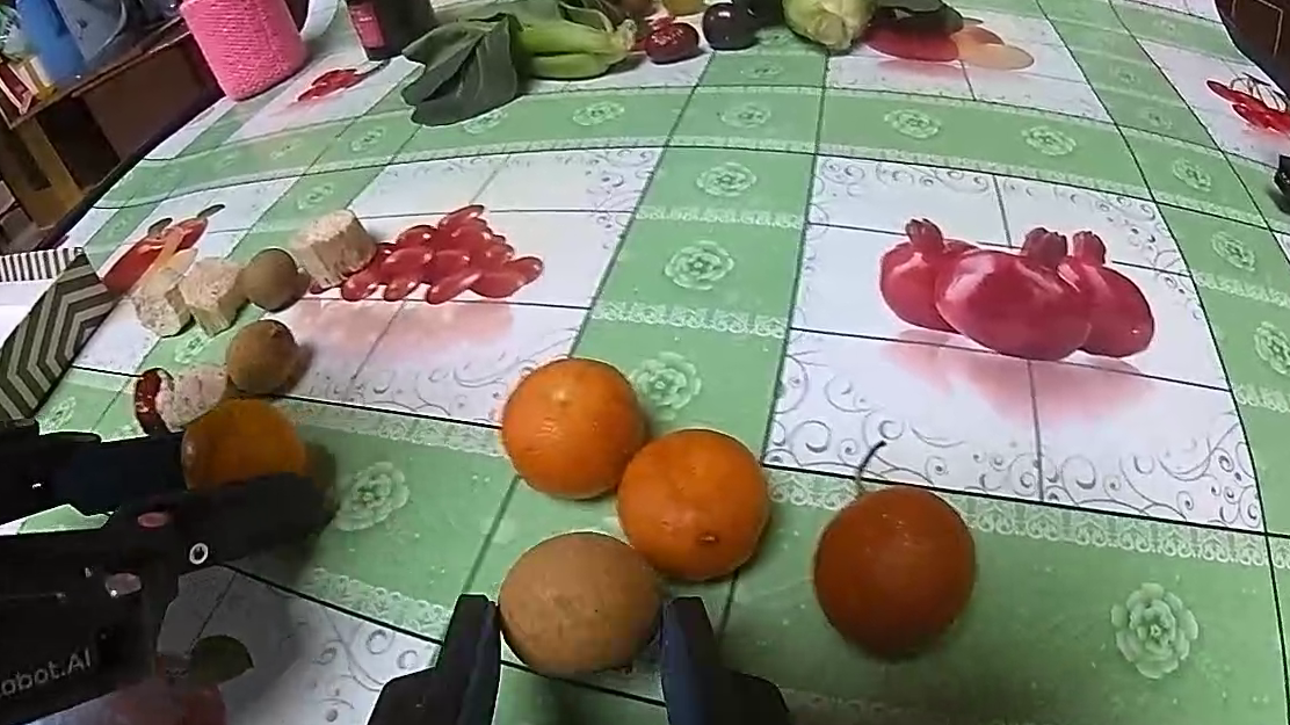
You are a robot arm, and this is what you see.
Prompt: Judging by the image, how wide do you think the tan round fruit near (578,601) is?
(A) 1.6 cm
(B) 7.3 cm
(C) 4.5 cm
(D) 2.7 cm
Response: D

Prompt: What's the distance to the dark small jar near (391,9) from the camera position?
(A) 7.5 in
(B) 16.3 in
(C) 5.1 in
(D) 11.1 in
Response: B

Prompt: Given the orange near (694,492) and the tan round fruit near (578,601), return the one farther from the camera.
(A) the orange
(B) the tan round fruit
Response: A

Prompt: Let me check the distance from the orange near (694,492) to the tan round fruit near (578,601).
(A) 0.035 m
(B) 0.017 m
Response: A

